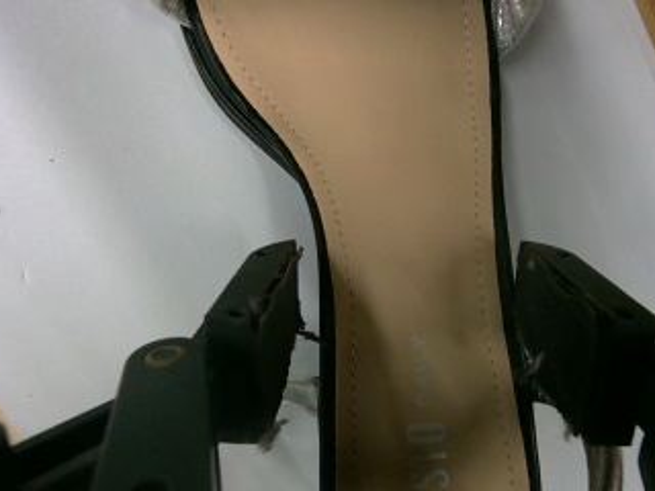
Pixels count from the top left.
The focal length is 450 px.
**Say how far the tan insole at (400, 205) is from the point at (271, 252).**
~1.5 inches

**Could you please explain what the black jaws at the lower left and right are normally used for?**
They are normally used for gripping and holding objects.

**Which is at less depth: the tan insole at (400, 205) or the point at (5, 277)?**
Closer: the tan insole at (400, 205)

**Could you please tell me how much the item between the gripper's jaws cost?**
Sorry, the photo can't show its price.

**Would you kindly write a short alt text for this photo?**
Tan, stitched shoe insole between black gripper jaws

